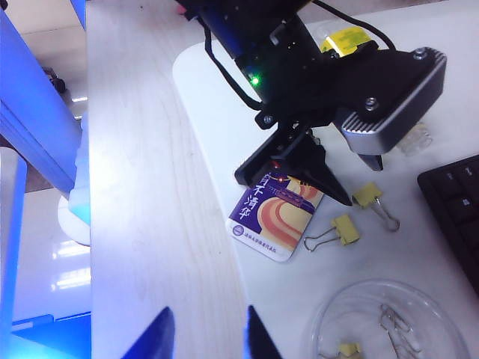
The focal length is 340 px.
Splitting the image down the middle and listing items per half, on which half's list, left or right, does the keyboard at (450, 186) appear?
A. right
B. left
A.

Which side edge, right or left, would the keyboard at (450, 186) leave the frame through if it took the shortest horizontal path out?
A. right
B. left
A.

